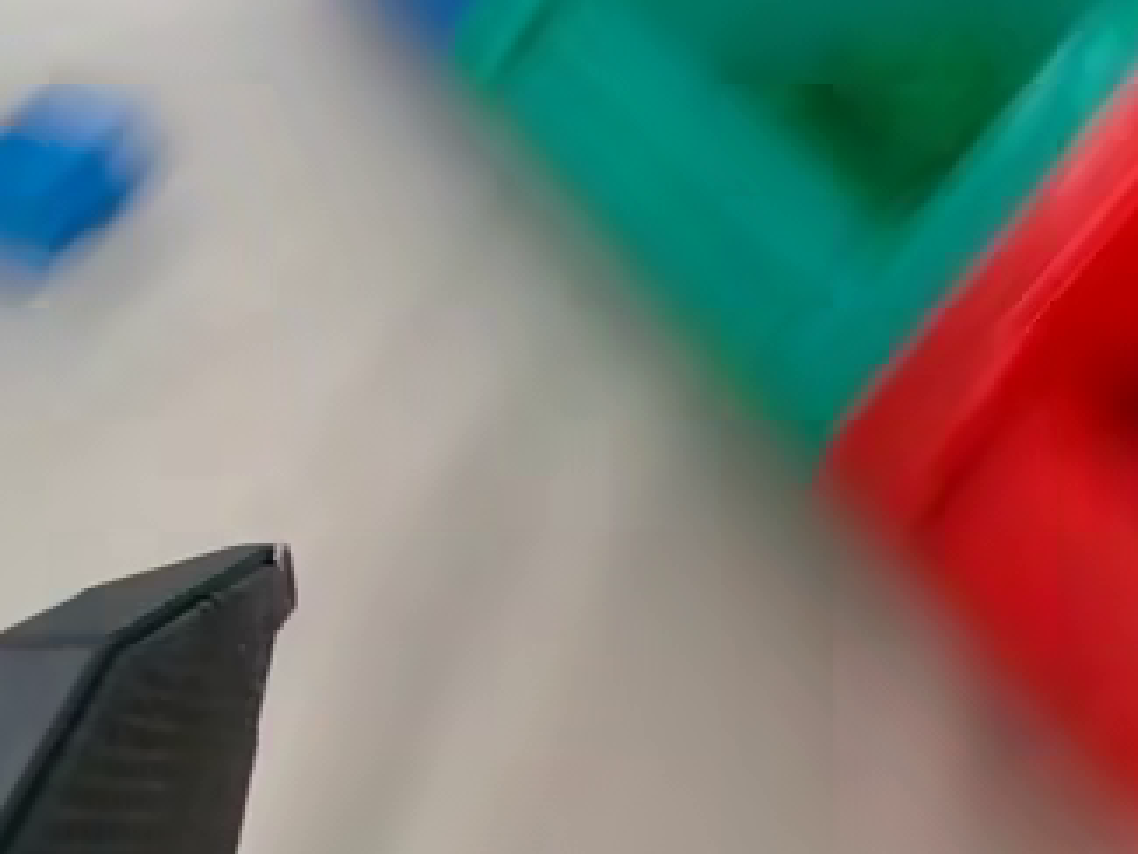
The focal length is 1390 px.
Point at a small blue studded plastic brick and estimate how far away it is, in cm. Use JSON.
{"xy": [57, 176], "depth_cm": 24.2}
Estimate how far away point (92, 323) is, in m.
0.240
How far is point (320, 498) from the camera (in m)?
0.213
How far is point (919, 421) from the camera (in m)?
0.179
